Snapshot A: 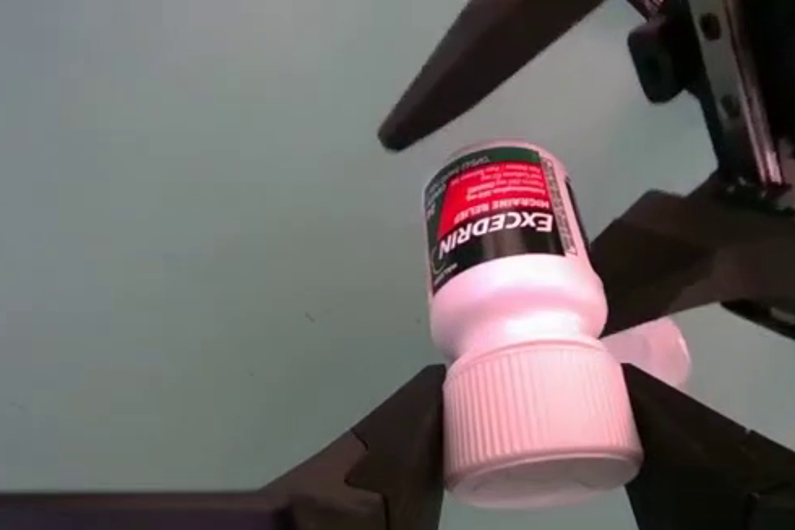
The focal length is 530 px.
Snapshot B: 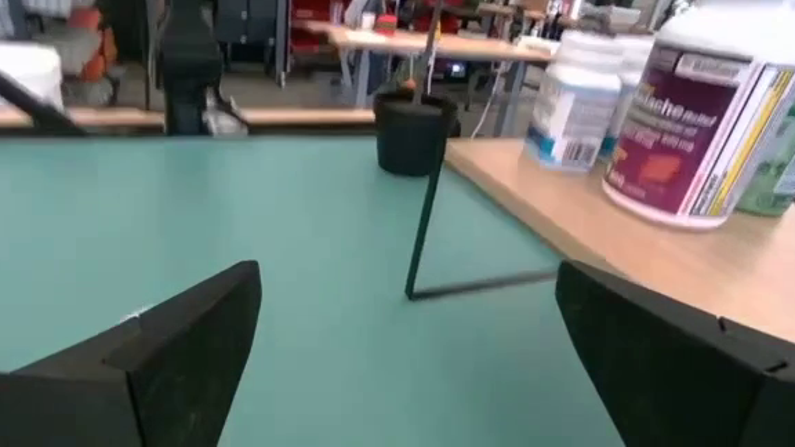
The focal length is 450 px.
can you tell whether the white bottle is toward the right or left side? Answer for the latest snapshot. right
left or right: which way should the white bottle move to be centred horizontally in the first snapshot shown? left
